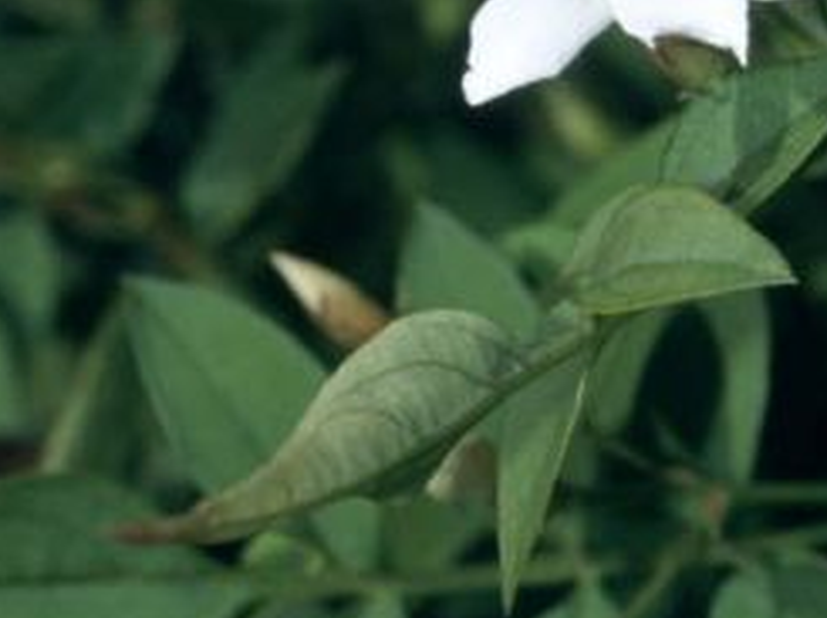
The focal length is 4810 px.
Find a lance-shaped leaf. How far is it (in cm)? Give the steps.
Location: (379, 420)
Opposite edges: (150, 542), (582, 325)
Size in pixels = √((582 − 150)² + (542 − 325)²) = 483 px
Actual size ≈ 3.2 cm
Distance = focal length × actual size ÷ size in pixels = 4810 × 3.2 ÷ 483 = 31.9 cm
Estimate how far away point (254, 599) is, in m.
0.393
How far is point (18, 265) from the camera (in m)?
0.481
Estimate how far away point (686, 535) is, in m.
0.403
